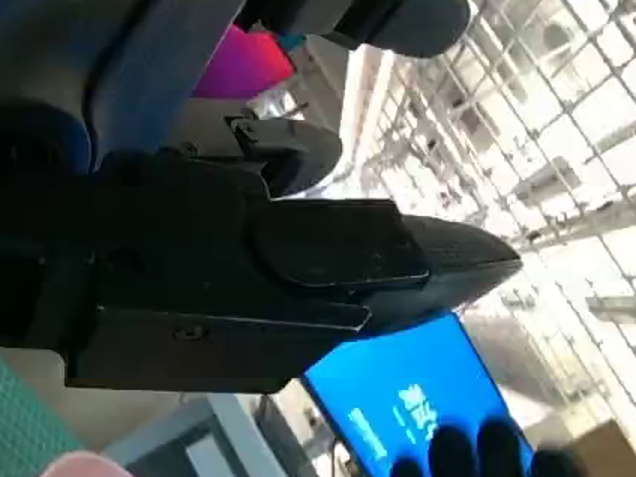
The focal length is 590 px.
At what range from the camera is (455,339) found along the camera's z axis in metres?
1.268

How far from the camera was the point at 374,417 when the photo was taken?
1.245 m

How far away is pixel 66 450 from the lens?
0.480 m

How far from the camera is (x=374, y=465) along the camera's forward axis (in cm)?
124.8

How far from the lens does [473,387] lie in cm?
127.8

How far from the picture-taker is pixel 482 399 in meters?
1.282

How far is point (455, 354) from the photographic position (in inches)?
49.97
